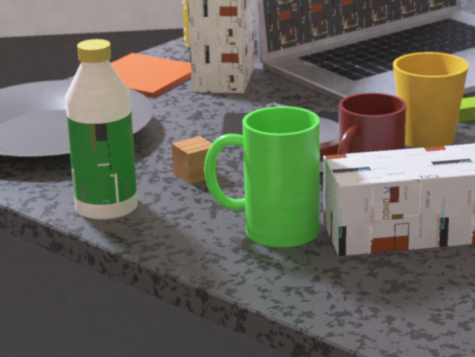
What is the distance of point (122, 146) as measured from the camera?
117.4cm

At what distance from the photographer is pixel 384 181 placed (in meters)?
1.088

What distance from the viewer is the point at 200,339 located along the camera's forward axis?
244.3cm

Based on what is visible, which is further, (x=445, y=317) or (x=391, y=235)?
(x=391, y=235)

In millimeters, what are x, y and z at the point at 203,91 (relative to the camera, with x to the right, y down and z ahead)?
(-41, -105, 1506)

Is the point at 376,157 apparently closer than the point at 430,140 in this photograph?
Yes

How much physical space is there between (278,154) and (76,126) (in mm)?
202

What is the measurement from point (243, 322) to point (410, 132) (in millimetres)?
377

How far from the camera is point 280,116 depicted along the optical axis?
1.150 metres

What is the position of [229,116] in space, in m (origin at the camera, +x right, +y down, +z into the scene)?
(-0.009, -0.070, 1.410)

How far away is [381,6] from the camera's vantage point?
5.461 feet

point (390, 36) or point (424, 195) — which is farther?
point (390, 36)

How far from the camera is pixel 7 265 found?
9.025 ft

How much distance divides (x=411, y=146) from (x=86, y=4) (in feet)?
10.024

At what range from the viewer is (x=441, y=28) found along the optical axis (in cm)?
167.0

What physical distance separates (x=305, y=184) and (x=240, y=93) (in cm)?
40.6

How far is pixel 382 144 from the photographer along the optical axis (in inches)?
47.41
